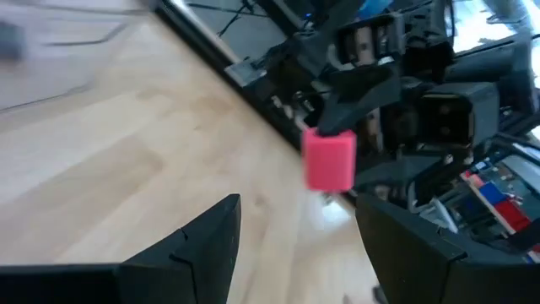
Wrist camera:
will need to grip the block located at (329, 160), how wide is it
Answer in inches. ~1.4 inches
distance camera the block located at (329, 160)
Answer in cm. ~18.7 centimetres
